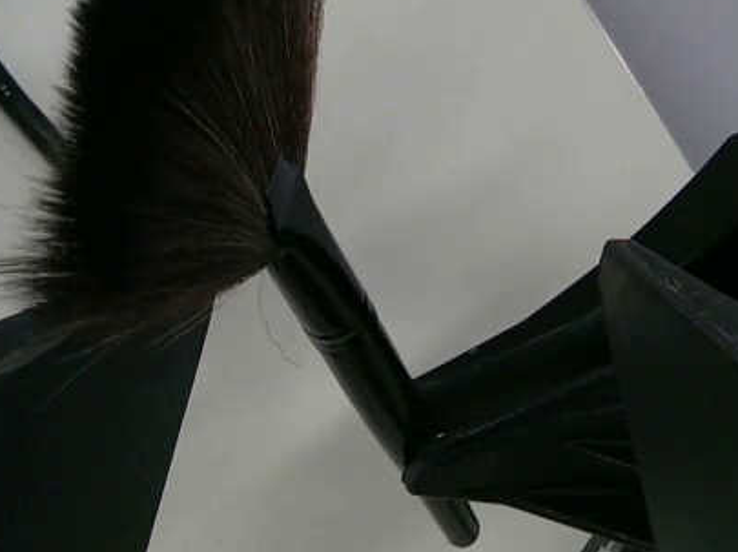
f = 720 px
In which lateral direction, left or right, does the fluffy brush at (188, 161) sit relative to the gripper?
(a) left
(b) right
(a) left
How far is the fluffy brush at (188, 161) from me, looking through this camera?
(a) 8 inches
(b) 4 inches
(b) 4 inches
